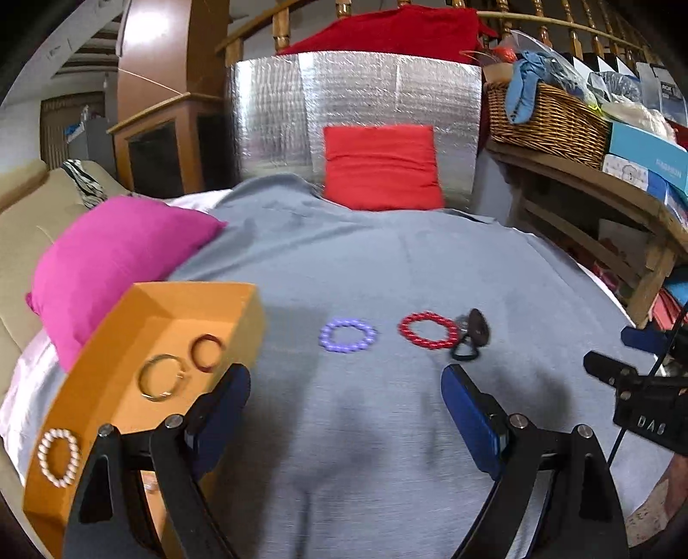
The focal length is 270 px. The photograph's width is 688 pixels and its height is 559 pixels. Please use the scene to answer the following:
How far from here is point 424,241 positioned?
0.51 m

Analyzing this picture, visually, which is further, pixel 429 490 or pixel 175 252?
pixel 175 252

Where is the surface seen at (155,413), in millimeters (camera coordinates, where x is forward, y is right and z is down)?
(196, -190, 120)

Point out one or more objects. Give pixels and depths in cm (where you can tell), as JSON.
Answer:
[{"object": "thin metal bangle", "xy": [161, 377]}, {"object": "dark red ring", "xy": [207, 352]}, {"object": "grey blanket", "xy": [387, 267], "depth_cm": 42.3}, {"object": "white pearl bracelet", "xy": [58, 457]}, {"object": "black cord", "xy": [471, 333]}]

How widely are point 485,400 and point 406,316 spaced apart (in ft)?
0.78

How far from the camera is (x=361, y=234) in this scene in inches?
21.48

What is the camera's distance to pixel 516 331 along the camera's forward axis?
0.944ft

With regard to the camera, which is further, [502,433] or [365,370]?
[365,370]

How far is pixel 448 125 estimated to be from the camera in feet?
2.65

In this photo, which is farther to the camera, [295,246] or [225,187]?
[225,187]

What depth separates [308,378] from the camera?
252 millimetres

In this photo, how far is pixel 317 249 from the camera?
48.7 cm

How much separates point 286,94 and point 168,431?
1091mm

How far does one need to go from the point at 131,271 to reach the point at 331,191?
652mm

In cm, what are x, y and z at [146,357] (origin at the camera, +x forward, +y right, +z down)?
(25.3, -24.5, 7.8)

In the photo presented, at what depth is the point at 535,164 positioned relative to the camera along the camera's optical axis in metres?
0.59

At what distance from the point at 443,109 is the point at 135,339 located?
1.14 m

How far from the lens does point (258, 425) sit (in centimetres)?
20.6
